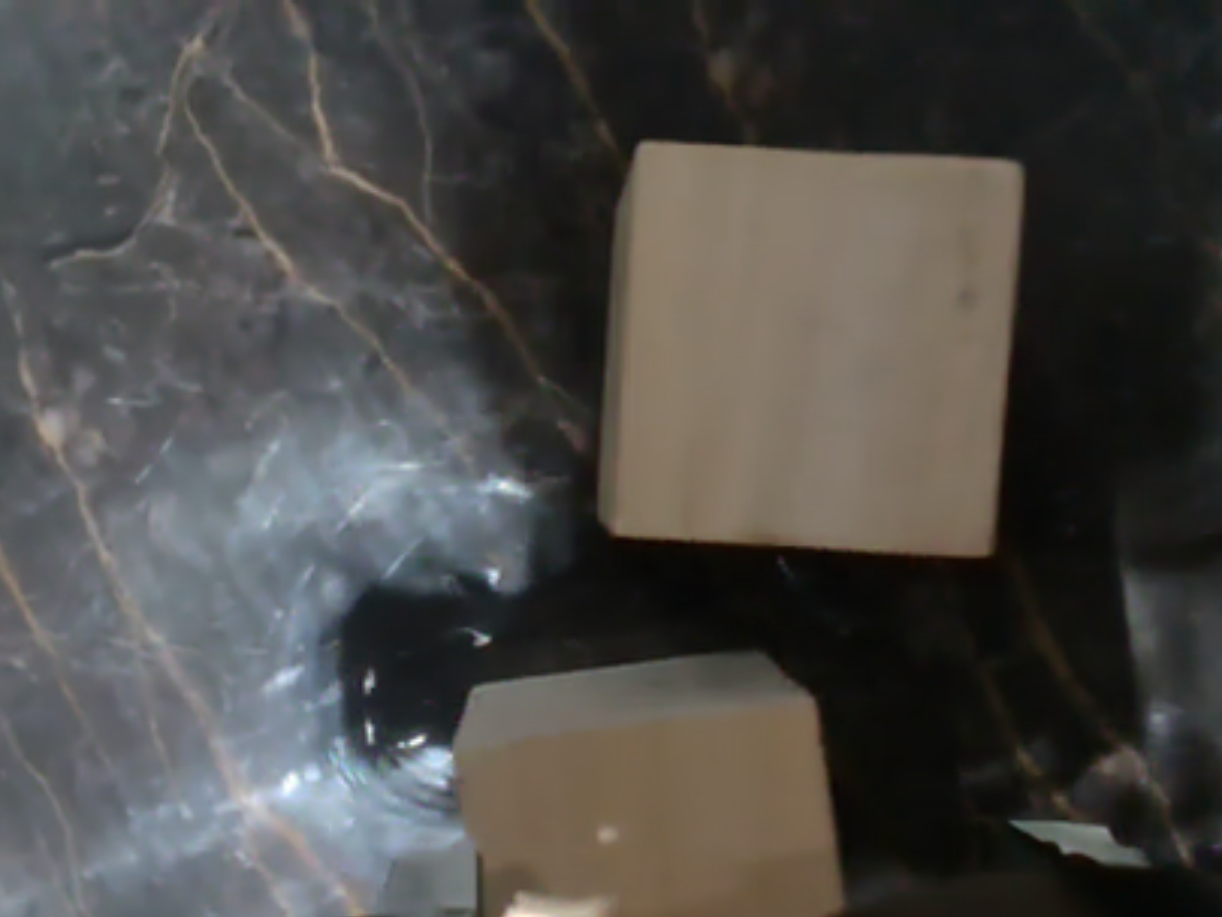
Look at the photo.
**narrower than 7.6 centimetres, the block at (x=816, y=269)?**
yes

